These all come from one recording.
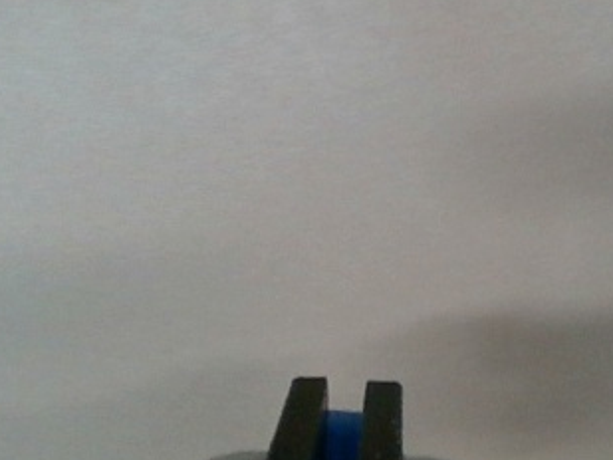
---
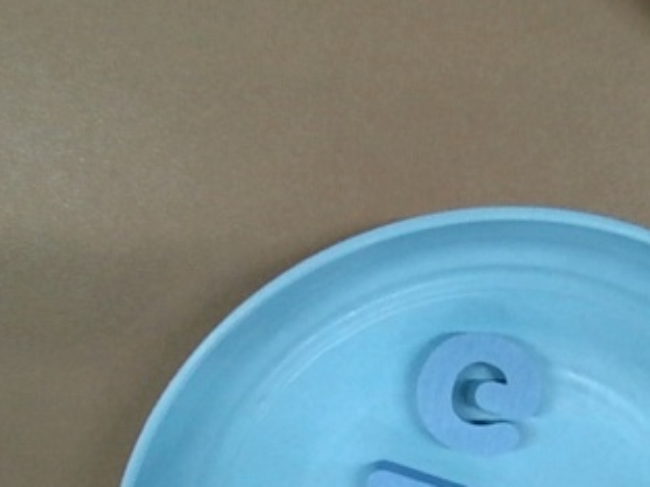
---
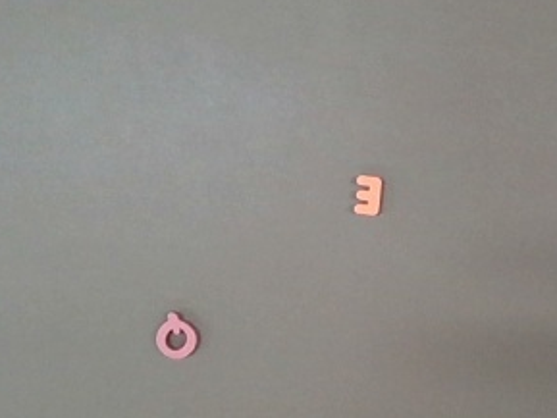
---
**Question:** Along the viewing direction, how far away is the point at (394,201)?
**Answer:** approx. 61.7cm

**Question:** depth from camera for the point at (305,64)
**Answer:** approx. 62.4cm

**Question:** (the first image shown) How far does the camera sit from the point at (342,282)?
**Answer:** approx. 23.0cm

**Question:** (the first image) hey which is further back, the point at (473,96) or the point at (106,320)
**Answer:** the point at (106,320)

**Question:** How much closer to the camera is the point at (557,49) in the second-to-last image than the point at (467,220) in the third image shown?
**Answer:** 39.6cm

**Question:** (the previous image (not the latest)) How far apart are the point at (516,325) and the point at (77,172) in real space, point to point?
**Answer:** approx. 12.2cm

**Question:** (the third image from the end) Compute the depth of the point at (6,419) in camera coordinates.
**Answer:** approx. 26.3cm

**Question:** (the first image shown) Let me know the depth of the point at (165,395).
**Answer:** approx. 25.0cm

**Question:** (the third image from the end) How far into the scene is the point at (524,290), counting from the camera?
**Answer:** approx. 21.9cm

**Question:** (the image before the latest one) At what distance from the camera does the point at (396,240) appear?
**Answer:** approx. 19.0cm

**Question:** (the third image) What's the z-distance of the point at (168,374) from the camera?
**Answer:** approx. 65.4cm

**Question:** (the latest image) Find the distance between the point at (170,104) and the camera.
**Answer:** approx. 64.3cm

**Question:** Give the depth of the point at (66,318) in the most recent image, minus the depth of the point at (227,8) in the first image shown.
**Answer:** 44.3cm

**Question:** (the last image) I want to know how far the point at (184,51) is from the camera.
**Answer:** approx. 63.9cm

